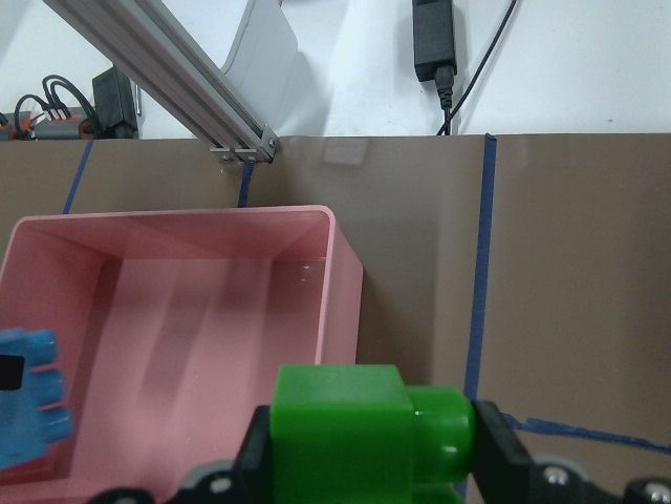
**Question:** Where along the depth axis is the surface at (196, 44), counting from the camera? Tell me briefly.
**Answer:** Close to 379 mm.

**Question:** The surface at (216, 110) and the surface at (539, 24): which of them is farther from the lens? Tell me briefly.
**Answer:** The more distant is the surface at (539, 24).

**Question:** Depth comparison between the surface at (528, 193) and the surface at (139, 19): which is farther? Tell me briefly.
**Answer:** The farther one is the surface at (528, 193).

**Question:** If you measured from the camera, would the surface at (380, 412) or the surface at (388, 193) be closer? Tell me briefly.
**Answer:** The surface at (380, 412) is in front.

**Question:** Please compute the straight-line distance between the surface at (388, 193) and the surface at (380, 412). Tell me briefly.
**Answer:** The distance is about 336 mm.

